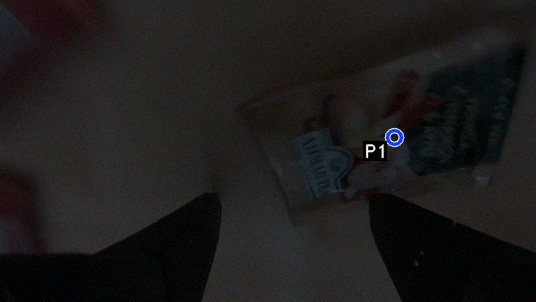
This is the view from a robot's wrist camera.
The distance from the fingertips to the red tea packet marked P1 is 4.4 centimeters.
